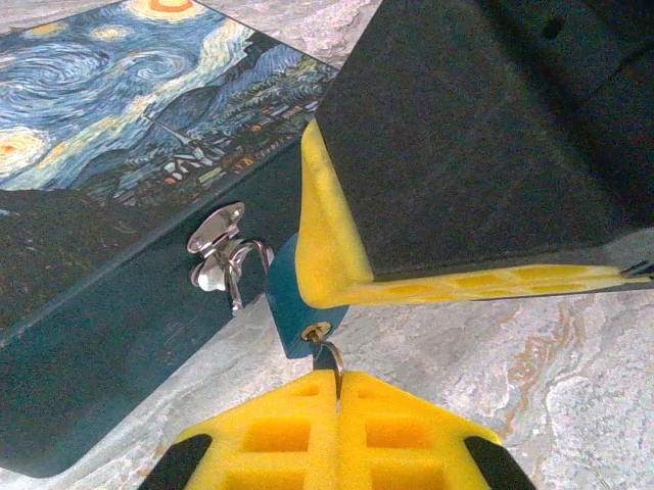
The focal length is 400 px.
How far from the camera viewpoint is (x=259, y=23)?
13.65 inches

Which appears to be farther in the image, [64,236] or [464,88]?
[64,236]

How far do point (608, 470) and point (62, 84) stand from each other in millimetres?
246

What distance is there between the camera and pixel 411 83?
6.2 centimetres

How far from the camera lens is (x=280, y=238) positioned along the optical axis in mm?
165

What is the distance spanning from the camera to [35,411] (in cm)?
10.4

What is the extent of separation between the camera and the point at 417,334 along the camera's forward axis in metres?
0.176

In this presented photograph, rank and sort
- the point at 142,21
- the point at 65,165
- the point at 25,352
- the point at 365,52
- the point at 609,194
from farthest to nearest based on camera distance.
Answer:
the point at 142,21 > the point at 65,165 > the point at 25,352 > the point at 365,52 > the point at 609,194

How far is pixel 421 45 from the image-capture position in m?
0.061

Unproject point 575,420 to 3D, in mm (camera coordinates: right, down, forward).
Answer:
(98, 70, 159)

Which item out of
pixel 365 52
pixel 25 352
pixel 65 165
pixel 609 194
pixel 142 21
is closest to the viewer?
pixel 609 194

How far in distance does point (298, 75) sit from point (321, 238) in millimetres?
105

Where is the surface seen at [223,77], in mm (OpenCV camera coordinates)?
(-42, -65, 153)

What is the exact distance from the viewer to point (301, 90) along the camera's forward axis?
15.3 cm

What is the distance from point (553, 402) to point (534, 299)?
0.161 feet

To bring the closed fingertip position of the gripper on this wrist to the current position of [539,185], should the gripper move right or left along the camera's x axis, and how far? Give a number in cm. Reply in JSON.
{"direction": "right", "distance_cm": 2.3}

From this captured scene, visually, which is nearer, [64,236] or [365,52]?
[365,52]

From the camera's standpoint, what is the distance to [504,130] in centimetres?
5.1

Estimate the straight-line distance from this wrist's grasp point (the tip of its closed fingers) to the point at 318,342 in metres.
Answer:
0.014

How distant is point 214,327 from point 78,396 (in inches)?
2.16

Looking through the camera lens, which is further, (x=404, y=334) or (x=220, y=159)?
(x=404, y=334)

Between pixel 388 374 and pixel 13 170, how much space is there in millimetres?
146

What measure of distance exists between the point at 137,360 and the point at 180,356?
2.4 centimetres

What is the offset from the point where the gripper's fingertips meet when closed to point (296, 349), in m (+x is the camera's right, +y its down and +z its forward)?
(-0.011, -0.008, 0.012)

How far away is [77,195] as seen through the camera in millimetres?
112

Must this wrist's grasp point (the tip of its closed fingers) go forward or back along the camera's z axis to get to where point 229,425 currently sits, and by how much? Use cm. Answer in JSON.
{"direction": "back", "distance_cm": 2.5}

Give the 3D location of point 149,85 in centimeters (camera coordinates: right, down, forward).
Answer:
(-6.7, -5.9, 14.7)
